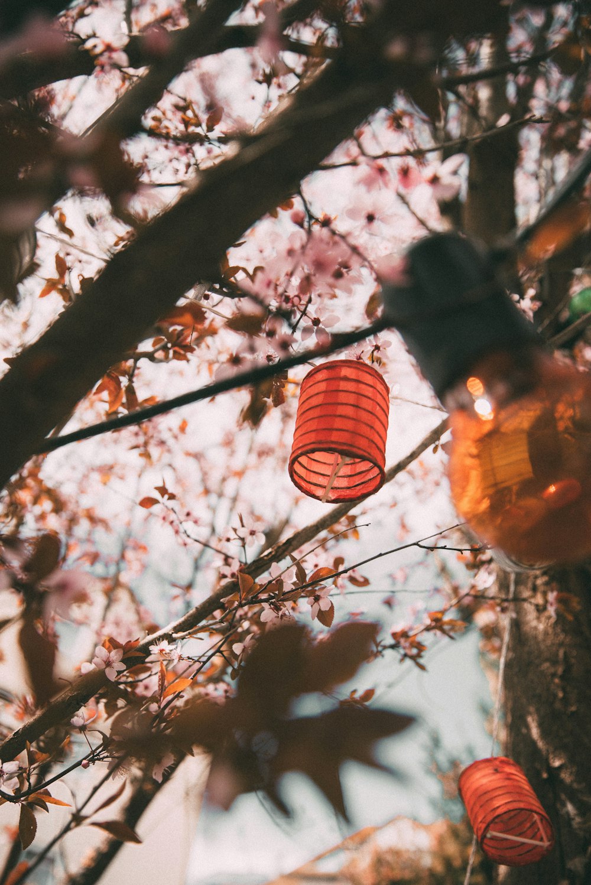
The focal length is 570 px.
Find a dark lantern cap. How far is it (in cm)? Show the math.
Location: (453, 309)
Edge pixels: (419, 241), (478, 358)
Size in the image = √((478 - 419)² + (358 - 241)²) = 131 px
True size ≈ 4.9 cm
Depth = focal length · true size / size in the image = 570 · 4.9 / 131 = 21.3 cm
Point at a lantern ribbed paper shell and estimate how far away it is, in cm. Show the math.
Location: (341, 432)
Edge pixels: (332, 501), (350, 359)
Size in the image = √((350 - 332)² + (501 - 359)²) = 143 px
True size ≈ 11.0 cm
Depth = focal length · true size / size in the image = 570 · 11.0 / 143 = 43.8 cm
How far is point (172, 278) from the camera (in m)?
0.216
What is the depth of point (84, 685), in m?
0.391
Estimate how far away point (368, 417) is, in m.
0.431
